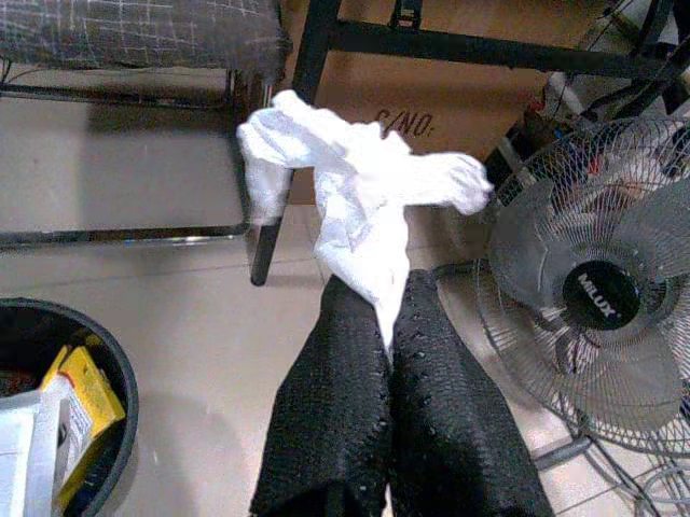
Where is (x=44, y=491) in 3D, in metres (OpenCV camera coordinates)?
(-0.314, 0.248, 0.449)

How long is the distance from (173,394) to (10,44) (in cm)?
50.6

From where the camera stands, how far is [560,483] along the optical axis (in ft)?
2.59

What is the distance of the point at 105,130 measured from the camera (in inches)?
35.12

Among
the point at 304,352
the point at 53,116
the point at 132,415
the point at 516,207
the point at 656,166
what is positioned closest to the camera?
the point at 304,352

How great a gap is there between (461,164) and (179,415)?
697 millimetres

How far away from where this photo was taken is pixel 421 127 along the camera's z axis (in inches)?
31.96

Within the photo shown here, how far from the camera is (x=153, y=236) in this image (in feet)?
2.62

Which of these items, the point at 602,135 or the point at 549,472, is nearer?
the point at 602,135

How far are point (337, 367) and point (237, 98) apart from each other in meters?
0.98

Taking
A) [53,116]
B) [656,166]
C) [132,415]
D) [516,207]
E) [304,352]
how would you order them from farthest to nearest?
[53,116] > [516,207] > [656,166] > [132,415] > [304,352]

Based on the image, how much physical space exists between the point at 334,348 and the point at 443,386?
0.054 feet

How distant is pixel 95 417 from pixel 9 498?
0.315ft

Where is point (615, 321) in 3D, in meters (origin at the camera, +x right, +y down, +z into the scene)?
(0.363, 0.093, 0.588)

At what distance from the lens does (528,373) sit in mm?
869

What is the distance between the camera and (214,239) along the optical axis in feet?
2.75

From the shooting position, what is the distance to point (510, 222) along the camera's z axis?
28.76 inches

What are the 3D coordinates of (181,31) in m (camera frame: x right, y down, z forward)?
(-0.187, -0.250, 0.487)

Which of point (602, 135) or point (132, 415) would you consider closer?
point (132, 415)

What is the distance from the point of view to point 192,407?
685mm

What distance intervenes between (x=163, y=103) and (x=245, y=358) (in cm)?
60.6

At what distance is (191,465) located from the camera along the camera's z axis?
645mm

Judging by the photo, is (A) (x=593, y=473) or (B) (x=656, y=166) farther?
(A) (x=593, y=473)
